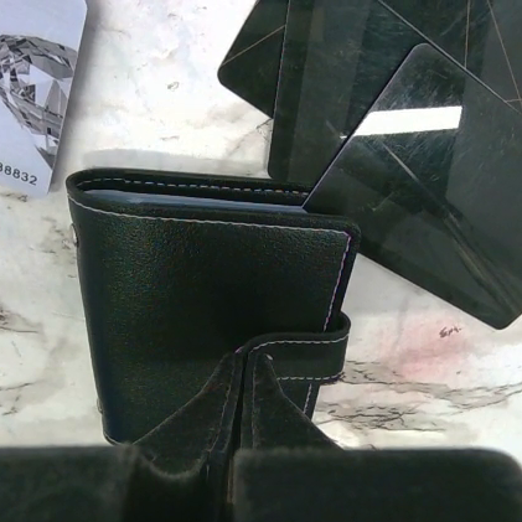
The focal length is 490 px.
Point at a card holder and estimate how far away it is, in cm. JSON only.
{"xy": [185, 279], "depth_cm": 13.5}
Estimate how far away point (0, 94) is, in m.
0.119
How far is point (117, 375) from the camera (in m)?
0.158
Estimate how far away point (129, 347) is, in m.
0.150
